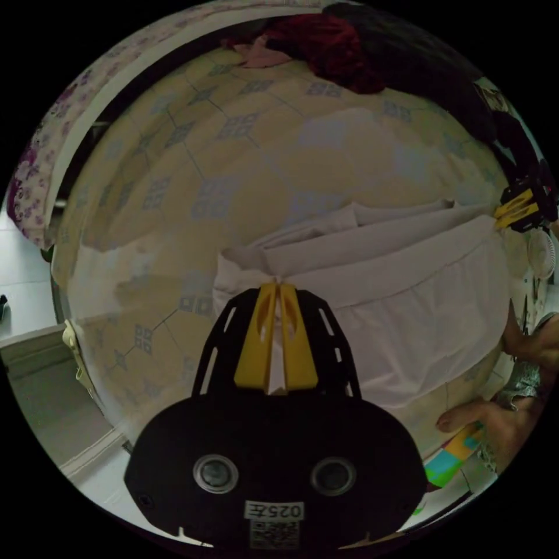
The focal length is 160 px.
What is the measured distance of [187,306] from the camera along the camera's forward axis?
271mm

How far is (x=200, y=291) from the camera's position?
0.27 meters

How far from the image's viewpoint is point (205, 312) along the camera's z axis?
265 mm

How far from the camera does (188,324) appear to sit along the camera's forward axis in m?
0.27

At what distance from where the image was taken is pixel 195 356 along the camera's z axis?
0.872ft

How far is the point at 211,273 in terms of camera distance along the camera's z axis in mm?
267

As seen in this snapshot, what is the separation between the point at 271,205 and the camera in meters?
0.26
